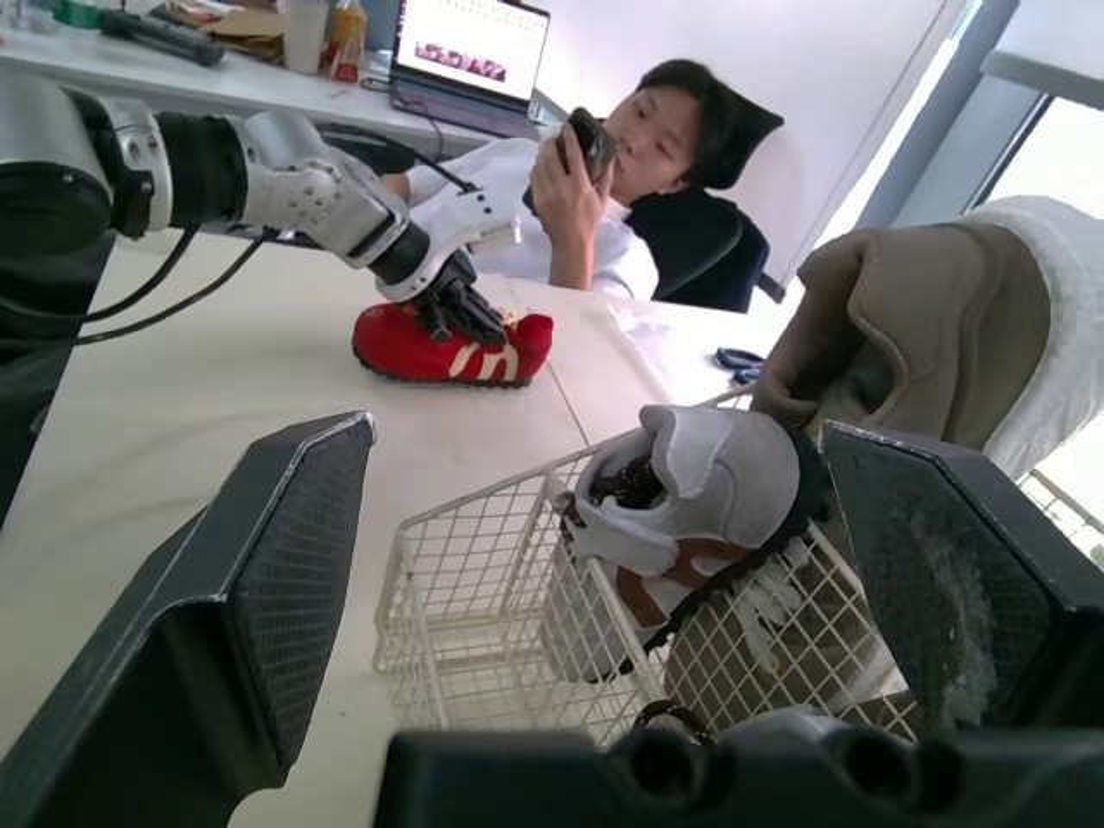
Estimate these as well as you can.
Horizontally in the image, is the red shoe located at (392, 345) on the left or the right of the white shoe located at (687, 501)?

left

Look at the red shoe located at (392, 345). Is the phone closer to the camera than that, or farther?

farther

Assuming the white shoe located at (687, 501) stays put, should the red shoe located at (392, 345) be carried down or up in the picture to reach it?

down

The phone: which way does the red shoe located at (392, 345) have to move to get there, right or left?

right

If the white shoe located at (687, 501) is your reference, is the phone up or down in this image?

up

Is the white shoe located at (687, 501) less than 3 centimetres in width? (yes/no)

no

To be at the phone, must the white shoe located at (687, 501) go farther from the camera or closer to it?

farther

